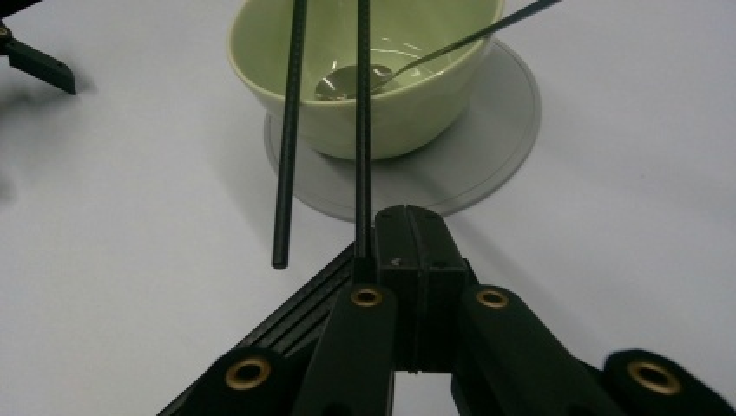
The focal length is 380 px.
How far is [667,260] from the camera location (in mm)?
158

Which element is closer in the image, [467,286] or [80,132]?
[467,286]

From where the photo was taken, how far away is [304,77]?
218 millimetres

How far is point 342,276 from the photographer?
17.1cm

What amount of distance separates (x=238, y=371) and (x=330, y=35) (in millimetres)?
205

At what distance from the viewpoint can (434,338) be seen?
3.02 inches

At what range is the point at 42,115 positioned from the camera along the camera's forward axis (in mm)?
282

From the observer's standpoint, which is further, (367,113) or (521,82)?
(521,82)

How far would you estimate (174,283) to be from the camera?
189mm

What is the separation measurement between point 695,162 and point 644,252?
0.191 feet

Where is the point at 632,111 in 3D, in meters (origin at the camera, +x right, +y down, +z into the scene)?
(0.141, -0.051, 0.199)

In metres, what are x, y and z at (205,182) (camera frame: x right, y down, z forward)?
(-0.095, -0.015, 0.220)

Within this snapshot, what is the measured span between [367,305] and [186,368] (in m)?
0.137

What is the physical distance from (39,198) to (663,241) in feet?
1.130

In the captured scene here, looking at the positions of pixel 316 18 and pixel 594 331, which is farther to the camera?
pixel 316 18

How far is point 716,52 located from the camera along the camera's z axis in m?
0.211

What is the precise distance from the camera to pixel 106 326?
0.599 feet

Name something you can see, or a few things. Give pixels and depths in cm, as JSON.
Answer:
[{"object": "green bowl", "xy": [403, 120], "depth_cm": 14.9}, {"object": "chopstick", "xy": [363, 130], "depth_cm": 12.4}]
